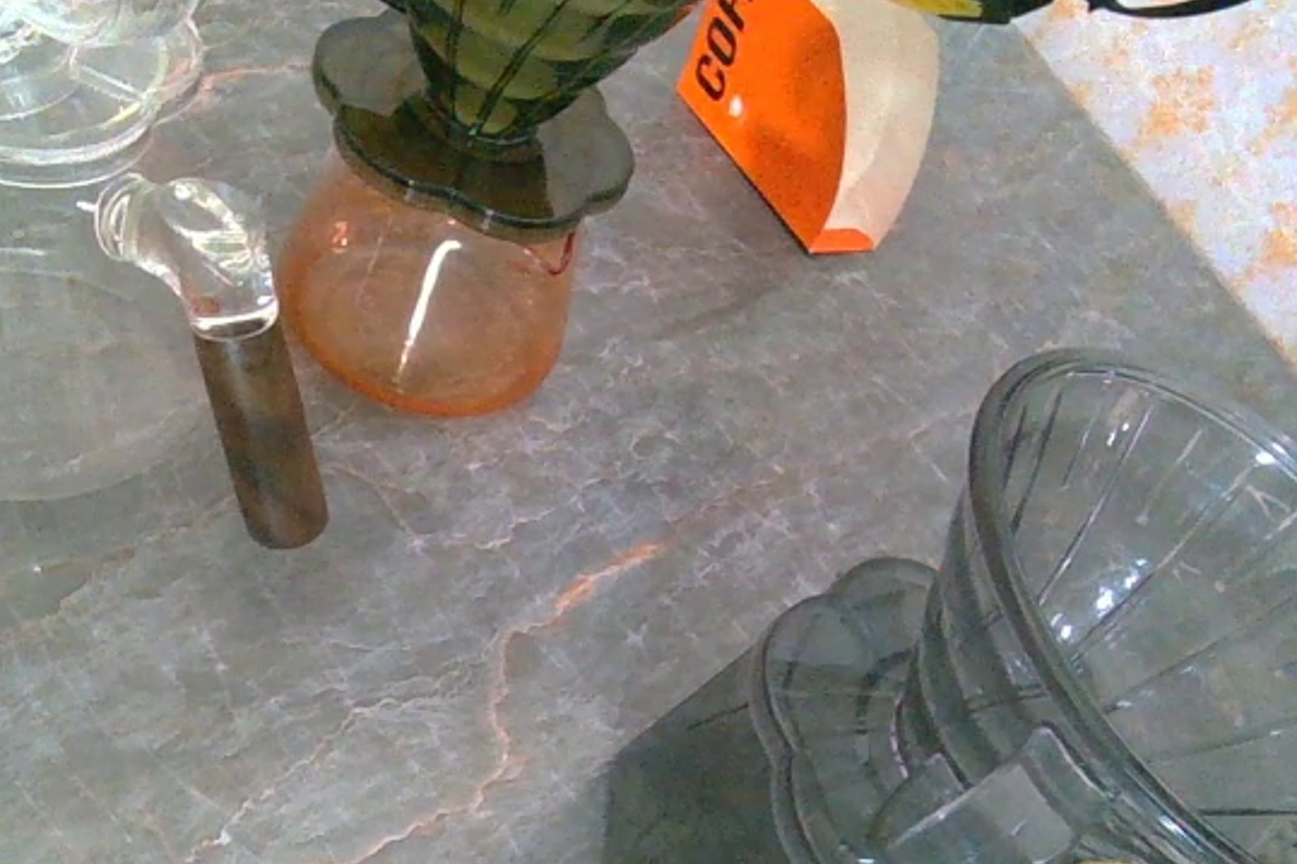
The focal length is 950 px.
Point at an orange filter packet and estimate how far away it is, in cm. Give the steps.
Pixel: (792, 128)
Endpoints: (699, 121), (932, 121)
Span in pixels = 932 - 699 = 233 px
True span ≈ 11.9 cm
Depth = focal length × true span / span in pixels = 950 × 11.9 / 233 = 48.5 cm
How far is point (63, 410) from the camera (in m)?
0.285
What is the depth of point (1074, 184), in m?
0.643
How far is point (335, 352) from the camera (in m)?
0.319
